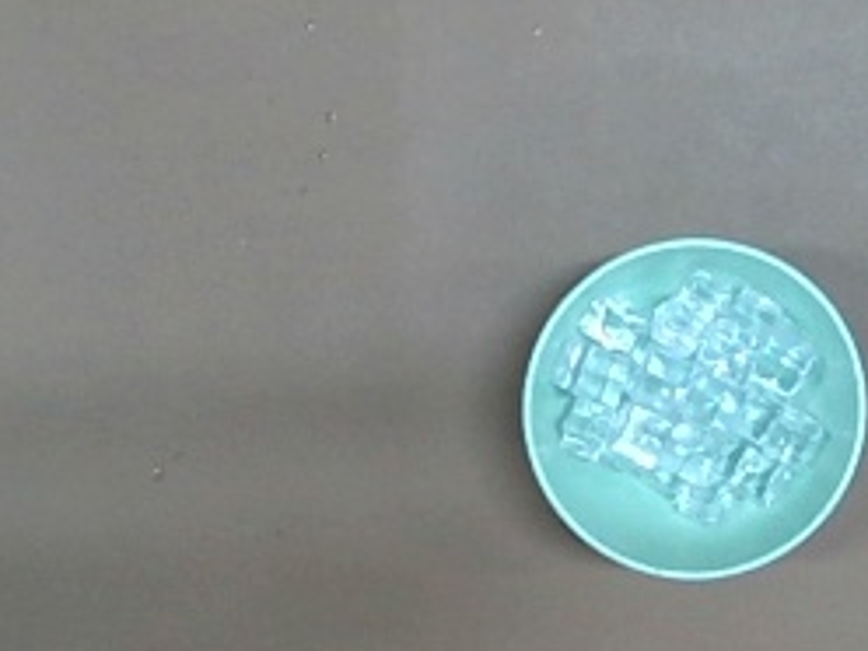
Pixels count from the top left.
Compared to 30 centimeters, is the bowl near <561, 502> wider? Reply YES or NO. NO
